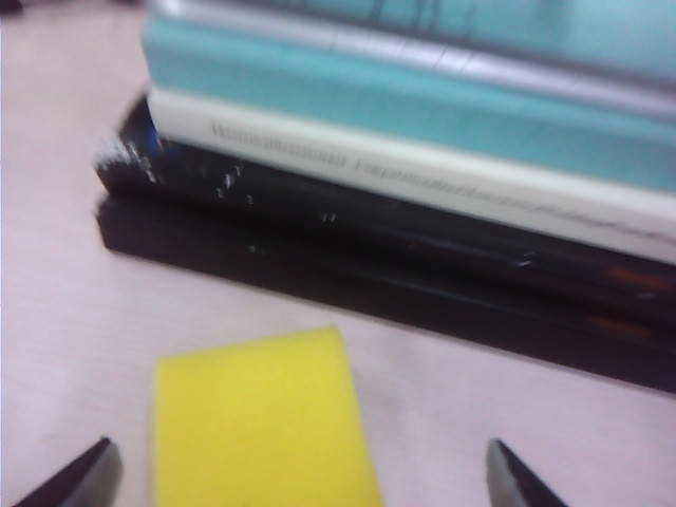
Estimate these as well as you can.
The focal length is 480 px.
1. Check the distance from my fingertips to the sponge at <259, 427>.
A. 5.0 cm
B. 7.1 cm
B. 7.1 cm
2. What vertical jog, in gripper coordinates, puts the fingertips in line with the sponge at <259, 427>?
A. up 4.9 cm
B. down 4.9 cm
B. down 4.9 cm
